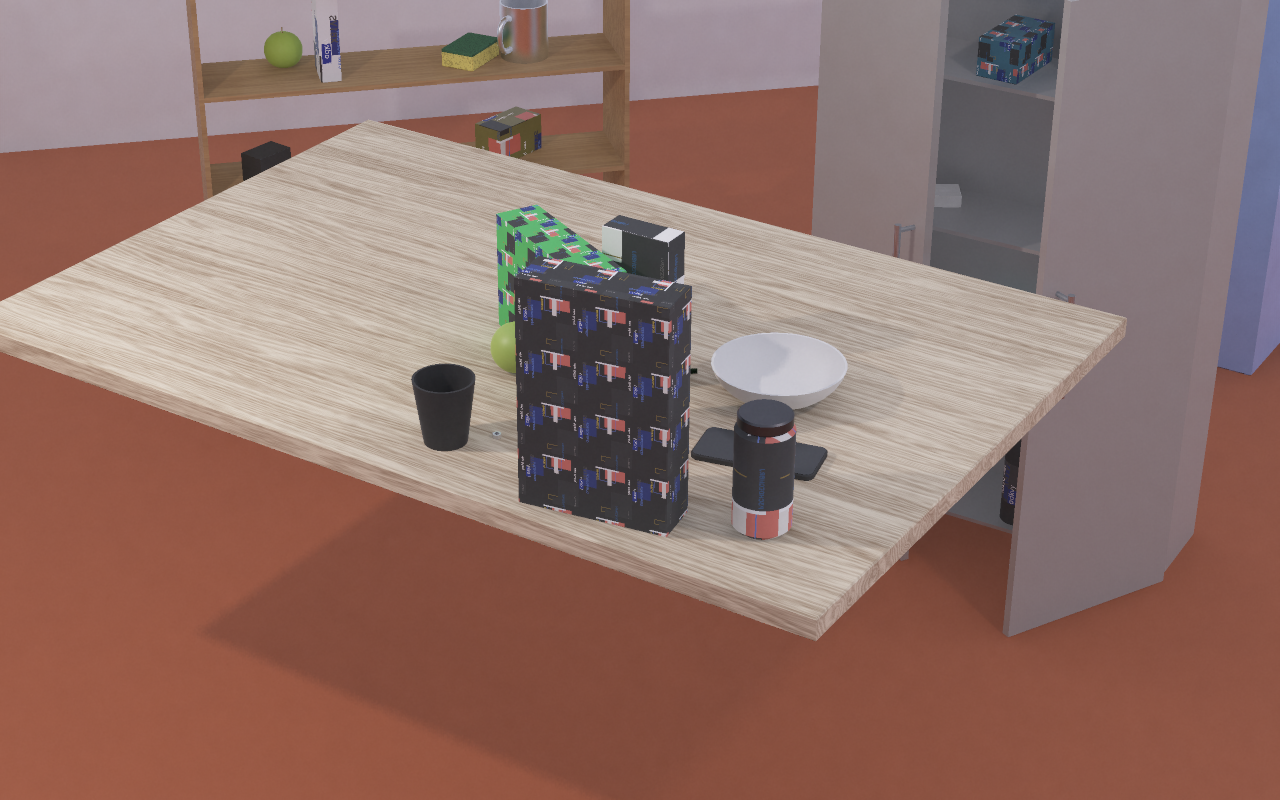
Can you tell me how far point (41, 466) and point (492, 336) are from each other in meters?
1.430

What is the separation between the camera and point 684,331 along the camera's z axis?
8.108ft

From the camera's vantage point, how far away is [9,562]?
382.0 centimetres

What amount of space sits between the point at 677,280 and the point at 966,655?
40.92 inches

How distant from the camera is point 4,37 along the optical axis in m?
5.231

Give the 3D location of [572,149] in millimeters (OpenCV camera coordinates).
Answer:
(-127, -470, 4348)

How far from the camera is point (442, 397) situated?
8.757 ft

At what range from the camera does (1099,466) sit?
3.584 metres

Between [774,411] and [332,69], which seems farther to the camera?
[332,69]

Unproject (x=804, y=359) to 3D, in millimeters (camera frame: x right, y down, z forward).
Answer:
(205, -50, 2882)

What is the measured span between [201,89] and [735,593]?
1.931 m

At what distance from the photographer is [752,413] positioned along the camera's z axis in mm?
2500

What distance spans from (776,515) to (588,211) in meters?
0.916

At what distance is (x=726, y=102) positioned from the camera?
5.665 m

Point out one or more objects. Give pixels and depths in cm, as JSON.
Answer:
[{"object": "jar", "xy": [763, 469], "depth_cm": 249.9}, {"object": "cup", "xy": [444, 404], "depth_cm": 267.5}]

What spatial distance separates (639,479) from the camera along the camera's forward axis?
8.303 feet

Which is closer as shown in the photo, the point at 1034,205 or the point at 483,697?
the point at 483,697

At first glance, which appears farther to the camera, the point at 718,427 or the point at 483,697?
the point at 483,697
